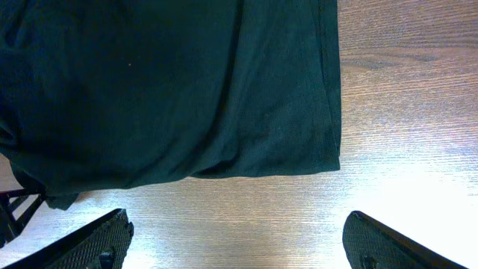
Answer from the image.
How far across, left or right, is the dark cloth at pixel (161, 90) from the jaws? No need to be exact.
Left by 10 cm
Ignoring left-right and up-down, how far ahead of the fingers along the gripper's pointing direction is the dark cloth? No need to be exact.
25 cm
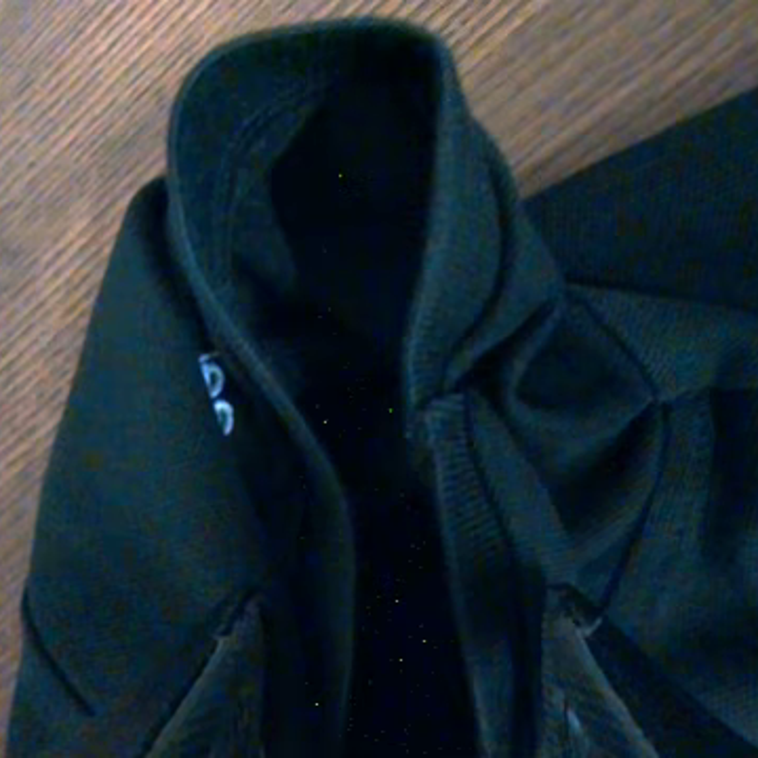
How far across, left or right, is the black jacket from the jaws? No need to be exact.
Right by 3 cm
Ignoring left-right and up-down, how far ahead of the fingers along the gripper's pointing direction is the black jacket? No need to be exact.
2 cm
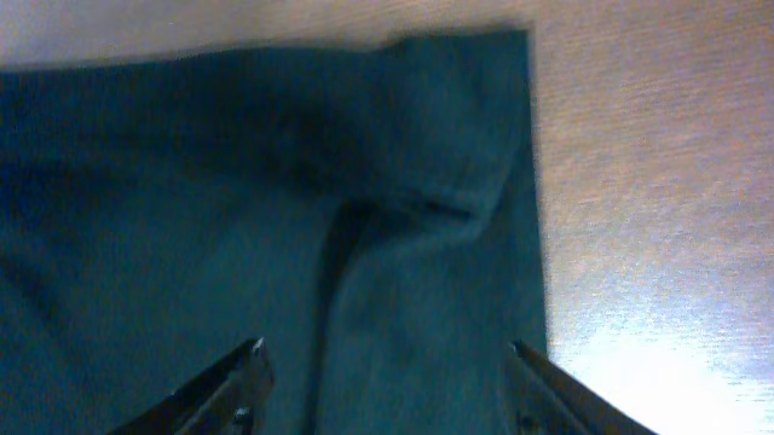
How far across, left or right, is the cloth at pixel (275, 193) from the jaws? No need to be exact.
Left by 6 cm
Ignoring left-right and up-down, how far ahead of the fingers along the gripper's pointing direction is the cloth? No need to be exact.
13 cm
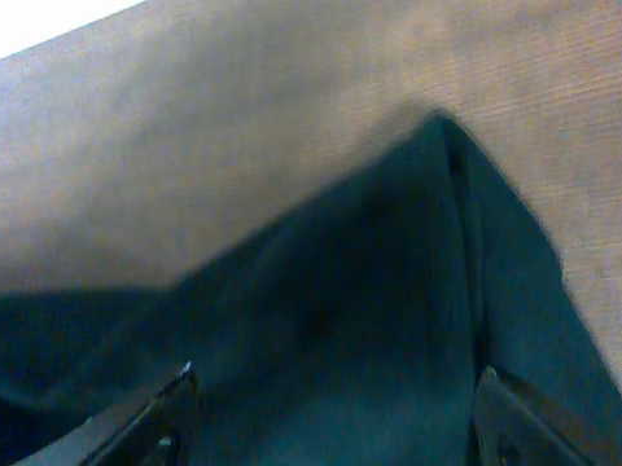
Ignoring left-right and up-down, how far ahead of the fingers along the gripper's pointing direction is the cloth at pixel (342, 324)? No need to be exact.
8 cm
